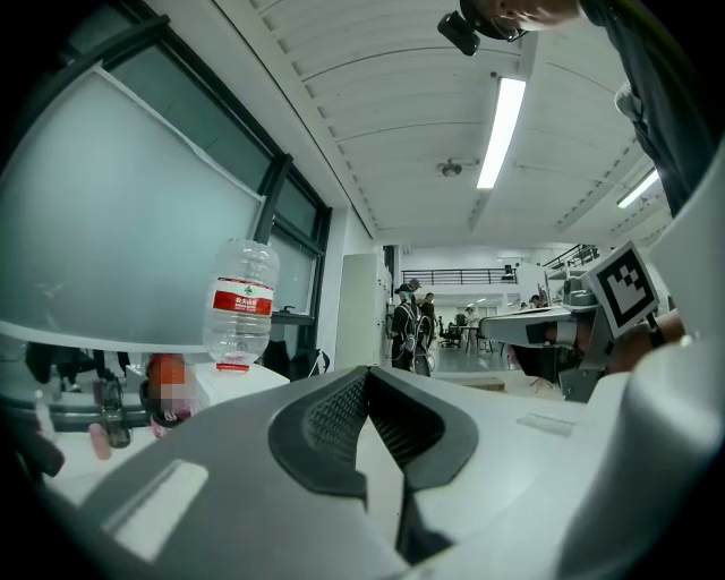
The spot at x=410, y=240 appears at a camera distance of 9.9 feet.
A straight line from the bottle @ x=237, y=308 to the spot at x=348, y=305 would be 4.5 feet long.
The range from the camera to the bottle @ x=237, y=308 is 1.4 feet.
